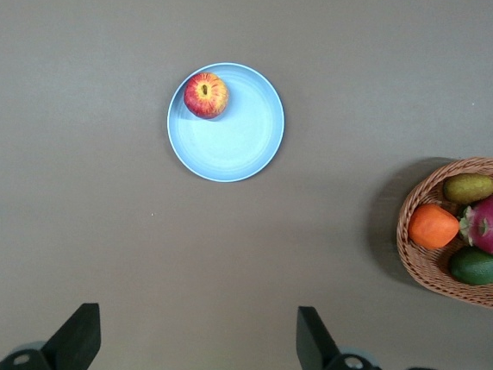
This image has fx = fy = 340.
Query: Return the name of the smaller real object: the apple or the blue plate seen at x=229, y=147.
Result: The apple
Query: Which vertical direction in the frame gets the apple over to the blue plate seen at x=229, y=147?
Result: Down
